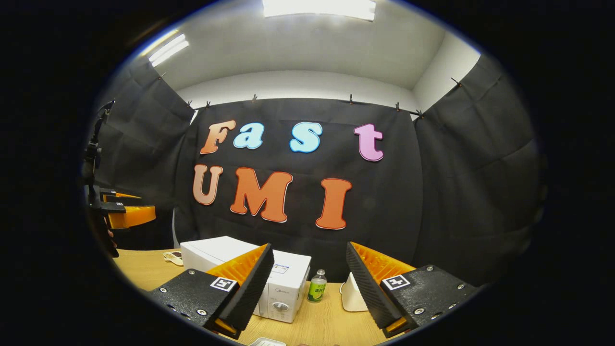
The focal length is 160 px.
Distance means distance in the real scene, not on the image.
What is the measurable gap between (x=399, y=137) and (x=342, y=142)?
0.402 meters

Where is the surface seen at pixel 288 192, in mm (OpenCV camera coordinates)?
(-112, 93, 791)

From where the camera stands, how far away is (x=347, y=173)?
2.585 ft

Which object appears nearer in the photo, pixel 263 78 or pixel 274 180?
pixel 274 180

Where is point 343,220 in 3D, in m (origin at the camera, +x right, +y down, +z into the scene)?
(0.171, 0.247, 0.732)

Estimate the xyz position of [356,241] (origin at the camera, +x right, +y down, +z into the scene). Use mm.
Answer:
(243, 374, 698)

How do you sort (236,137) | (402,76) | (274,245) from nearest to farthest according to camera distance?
(274,245)
(236,137)
(402,76)

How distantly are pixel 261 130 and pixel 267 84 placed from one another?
49.41 inches

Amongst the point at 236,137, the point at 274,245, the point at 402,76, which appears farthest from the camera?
the point at 402,76

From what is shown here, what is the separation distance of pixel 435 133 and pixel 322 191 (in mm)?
849

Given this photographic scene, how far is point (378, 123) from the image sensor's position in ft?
2.831

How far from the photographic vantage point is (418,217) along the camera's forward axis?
68.1 centimetres

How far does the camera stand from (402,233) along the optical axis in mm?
674

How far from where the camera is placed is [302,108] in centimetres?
94.0

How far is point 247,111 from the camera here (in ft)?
3.259

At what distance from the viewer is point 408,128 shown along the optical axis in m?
0.855

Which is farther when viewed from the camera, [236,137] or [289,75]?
[289,75]

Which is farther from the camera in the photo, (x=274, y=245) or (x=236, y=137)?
(x=236, y=137)

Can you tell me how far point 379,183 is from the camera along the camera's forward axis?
75.9 centimetres

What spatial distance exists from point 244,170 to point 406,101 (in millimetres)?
2077

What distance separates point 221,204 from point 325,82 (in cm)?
187.5

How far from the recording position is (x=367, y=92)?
1.522 m

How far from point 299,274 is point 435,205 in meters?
0.773
